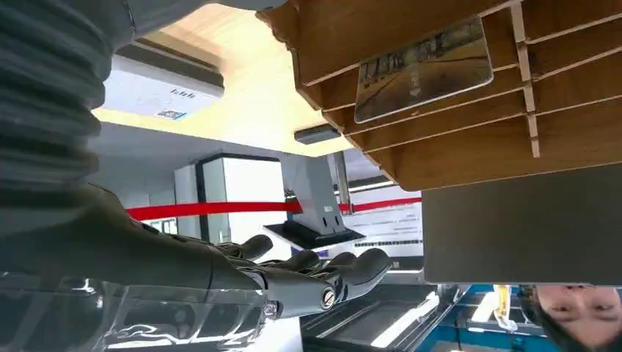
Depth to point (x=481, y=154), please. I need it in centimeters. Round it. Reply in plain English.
It's about 23 cm away.
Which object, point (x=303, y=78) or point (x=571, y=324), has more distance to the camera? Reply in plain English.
I think point (x=571, y=324).
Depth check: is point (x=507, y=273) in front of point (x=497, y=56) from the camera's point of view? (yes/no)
No
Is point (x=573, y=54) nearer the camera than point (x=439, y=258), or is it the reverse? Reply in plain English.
Point (x=573, y=54) is nearer the lens.
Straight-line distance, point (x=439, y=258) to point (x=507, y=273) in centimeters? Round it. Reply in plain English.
I get 6 cm.
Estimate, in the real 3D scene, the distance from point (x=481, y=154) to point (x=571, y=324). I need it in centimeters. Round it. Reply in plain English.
Close to 71 cm.
